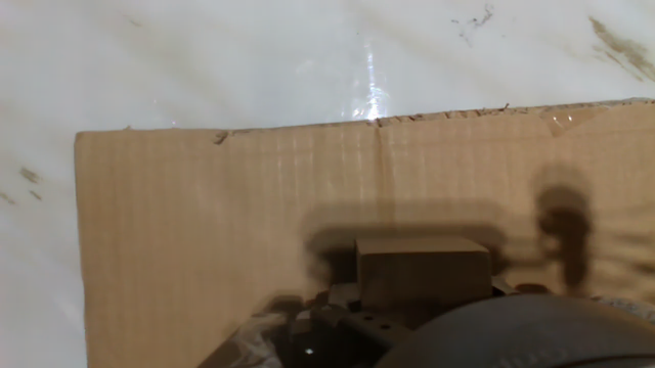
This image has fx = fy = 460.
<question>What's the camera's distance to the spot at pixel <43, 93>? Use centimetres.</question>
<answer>Approx. 23.5 centimetres</answer>
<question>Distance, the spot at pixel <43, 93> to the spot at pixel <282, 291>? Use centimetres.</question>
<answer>Approx. 15.7 centimetres</answer>
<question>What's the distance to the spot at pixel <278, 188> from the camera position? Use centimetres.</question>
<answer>Approx. 22.9 centimetres</answer>
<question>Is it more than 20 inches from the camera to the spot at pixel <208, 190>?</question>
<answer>No</answer>
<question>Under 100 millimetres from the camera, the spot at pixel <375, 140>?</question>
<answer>No</answer>
